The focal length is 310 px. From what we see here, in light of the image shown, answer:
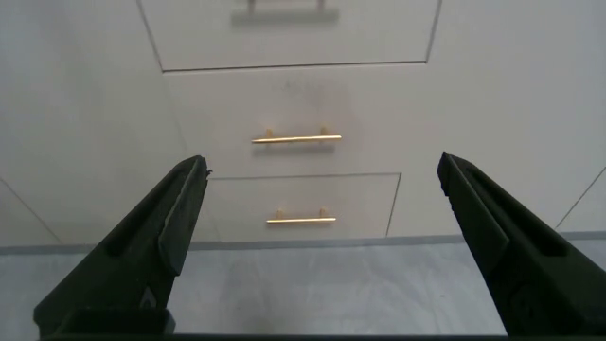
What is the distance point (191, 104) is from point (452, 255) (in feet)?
2.33

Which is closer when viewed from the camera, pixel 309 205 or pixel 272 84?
pixel 272 84

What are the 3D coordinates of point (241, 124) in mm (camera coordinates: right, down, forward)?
(-107, -82, 561)

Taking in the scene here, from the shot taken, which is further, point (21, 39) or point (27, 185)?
point (27, 185)

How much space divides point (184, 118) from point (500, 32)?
1.722 feet

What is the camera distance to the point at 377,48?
0.47 m

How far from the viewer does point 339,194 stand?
704 millimetres

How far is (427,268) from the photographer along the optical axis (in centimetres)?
76.8

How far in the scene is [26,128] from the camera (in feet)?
1.84

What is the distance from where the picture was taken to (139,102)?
525mm

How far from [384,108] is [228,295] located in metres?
0.56

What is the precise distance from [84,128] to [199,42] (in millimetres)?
288

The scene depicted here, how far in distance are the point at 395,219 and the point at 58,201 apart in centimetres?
80.9

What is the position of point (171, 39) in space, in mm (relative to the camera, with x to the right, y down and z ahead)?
(-191, -192, 455)

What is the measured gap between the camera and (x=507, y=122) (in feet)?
1.88

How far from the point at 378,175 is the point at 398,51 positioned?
27.2 cm

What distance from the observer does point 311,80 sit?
504 mm

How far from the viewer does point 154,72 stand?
487 millimetres

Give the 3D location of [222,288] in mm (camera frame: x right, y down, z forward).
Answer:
(-196, 293, 764)

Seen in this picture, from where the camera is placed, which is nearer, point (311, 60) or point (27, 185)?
point (311, 60)

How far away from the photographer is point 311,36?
1.496 feet
